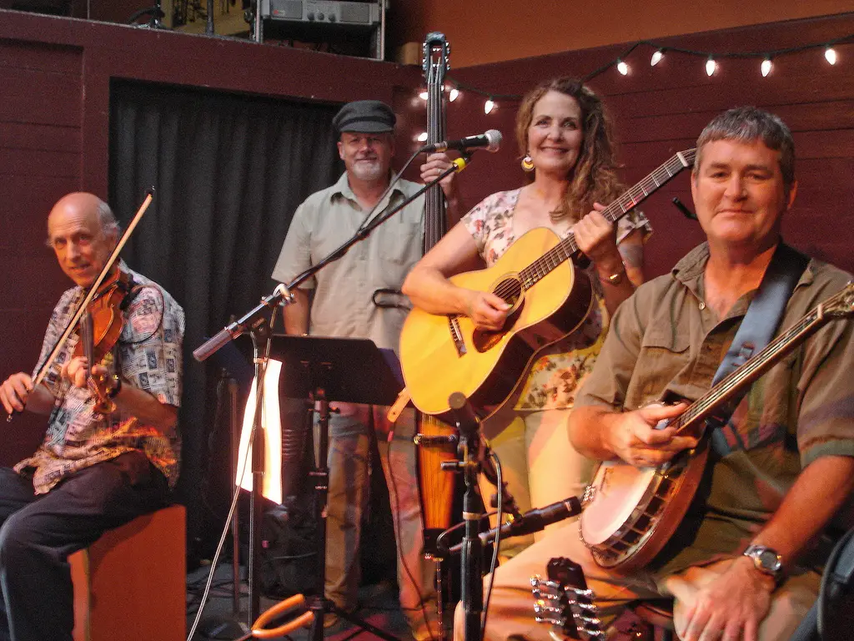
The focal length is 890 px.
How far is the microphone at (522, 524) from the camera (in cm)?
175.4
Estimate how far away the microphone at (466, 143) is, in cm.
269.1
